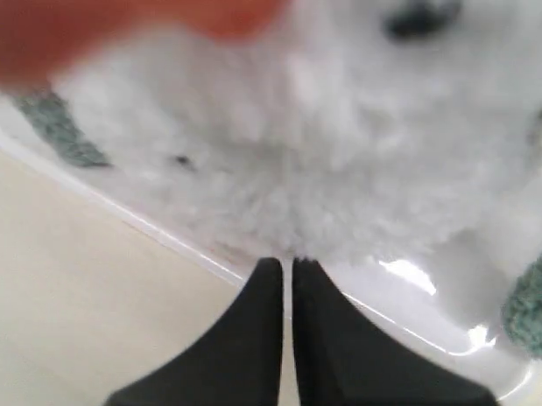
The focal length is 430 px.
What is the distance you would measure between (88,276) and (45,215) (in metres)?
0.03

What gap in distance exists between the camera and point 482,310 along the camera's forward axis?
0.19m

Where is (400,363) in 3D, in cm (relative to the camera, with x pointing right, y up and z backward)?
(1.9, -2.4, -6.5)

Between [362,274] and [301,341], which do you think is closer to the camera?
[301,341]

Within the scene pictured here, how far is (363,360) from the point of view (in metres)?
0.07

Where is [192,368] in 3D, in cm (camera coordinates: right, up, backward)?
(-1.2, -2.4, -6.5)

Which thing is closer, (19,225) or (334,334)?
(334,334)

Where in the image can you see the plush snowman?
(323, 143)

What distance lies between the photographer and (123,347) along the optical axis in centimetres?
18.9

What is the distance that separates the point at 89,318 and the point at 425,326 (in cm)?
14.4

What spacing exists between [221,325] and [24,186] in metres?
0.16

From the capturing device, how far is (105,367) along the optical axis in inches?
7.40

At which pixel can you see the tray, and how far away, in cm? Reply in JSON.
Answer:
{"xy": [428, 319], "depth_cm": 18.6}

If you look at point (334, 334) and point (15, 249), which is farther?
point (15, 249)

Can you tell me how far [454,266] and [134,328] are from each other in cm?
14.0

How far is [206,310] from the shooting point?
0.622 feet

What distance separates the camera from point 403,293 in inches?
7.38

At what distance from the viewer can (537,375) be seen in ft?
0.60

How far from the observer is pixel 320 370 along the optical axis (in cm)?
6.5
